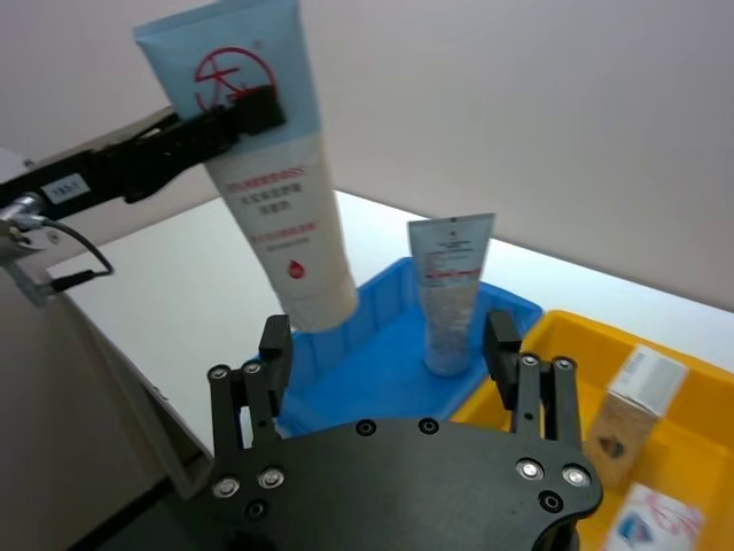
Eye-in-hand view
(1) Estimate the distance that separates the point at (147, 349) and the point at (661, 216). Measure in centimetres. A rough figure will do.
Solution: 65
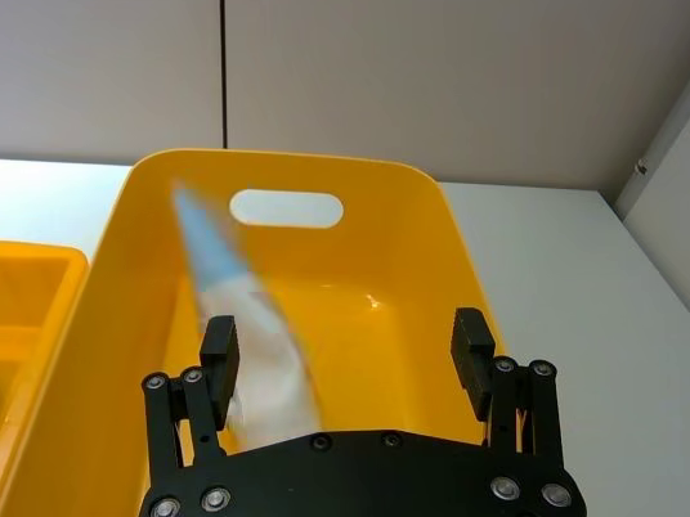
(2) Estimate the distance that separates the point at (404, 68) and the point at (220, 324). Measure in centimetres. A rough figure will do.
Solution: 36
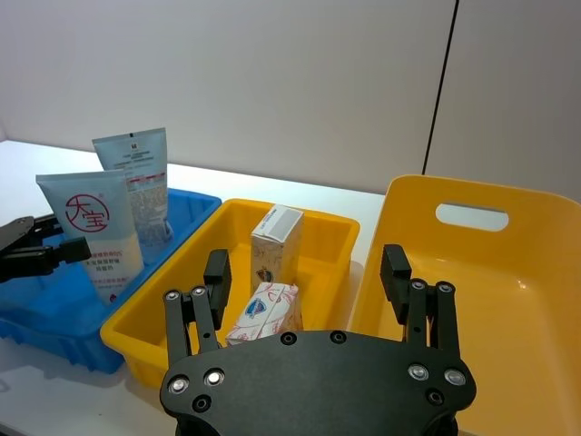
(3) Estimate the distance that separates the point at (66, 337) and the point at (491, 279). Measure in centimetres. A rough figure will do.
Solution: 45
